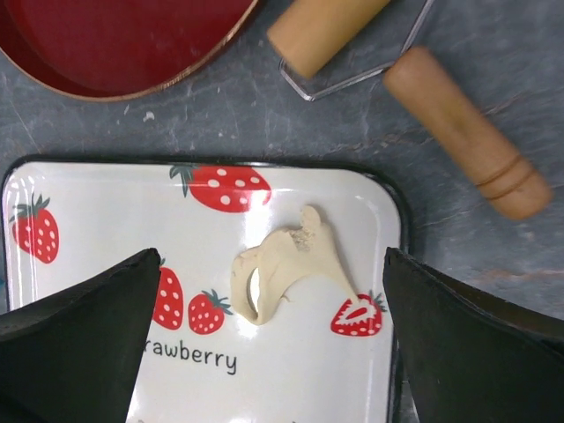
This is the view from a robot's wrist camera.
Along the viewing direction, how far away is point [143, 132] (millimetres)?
307 millimetres, roughly.
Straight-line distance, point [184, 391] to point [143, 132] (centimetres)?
Estimated: 22.0 centimetres.
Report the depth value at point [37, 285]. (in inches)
It's about 14.0 inches away.
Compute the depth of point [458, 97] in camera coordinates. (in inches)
Somewhere near 8.4 inches.
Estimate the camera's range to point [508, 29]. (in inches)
8.9 inches or so.
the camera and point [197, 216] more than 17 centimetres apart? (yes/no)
yes
